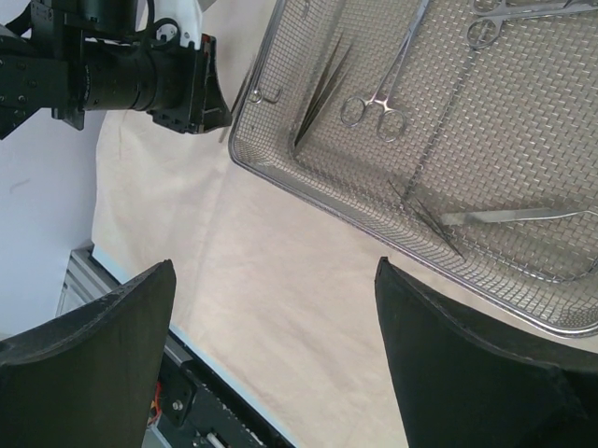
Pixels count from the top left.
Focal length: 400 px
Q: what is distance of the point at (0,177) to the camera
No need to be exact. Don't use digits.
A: sixty-two centimetres
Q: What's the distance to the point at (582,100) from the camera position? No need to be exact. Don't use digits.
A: thirty-one centimetres
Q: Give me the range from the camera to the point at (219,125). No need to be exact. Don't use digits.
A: forty-six centimetres
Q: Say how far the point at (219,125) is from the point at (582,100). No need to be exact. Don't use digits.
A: thirty-four centimetres
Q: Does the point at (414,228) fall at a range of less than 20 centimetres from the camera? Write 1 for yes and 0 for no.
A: 0
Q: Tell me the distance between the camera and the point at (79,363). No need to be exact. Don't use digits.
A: seven centimetres
